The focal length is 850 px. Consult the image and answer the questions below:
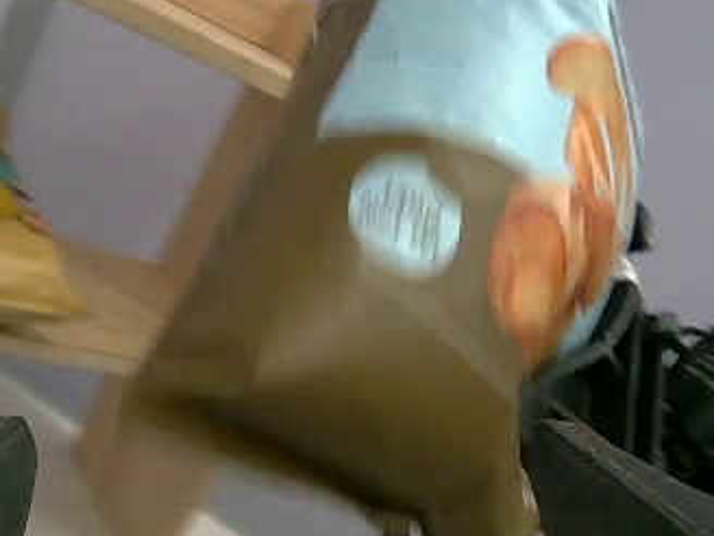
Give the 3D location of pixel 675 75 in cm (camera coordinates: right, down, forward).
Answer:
(27.7, -16.6, 77.3)

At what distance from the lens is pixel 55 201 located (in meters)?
0.93

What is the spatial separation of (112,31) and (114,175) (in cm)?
14.9

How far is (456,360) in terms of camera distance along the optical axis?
198mm

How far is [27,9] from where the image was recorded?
913mm

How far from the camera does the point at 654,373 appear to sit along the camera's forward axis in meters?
0.35

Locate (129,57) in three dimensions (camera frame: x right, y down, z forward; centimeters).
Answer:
(-24.0, -22.0, 89.7)

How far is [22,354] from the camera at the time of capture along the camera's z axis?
519 millimetres

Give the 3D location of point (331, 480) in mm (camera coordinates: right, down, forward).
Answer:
(-6, 51, 201)

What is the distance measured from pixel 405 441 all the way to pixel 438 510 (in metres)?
0.03

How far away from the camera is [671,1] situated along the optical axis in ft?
2.52

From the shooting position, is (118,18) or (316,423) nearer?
(316,423)

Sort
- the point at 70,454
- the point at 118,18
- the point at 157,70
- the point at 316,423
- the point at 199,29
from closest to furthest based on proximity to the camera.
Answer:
the point at 316,423, the point at 118,18, the point at 199,29, the point at 70,454, the point at 157,70

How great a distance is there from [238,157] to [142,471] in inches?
11.14

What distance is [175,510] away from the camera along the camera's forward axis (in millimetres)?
678

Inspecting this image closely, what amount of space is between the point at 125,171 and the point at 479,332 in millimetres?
771

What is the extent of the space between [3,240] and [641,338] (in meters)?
0.36

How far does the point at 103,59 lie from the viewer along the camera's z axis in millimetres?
903

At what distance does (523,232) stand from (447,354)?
3.8cm

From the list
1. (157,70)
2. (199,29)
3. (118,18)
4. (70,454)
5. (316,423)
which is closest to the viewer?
(316,423)

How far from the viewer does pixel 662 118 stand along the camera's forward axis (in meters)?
0.78

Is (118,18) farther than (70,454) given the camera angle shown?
No
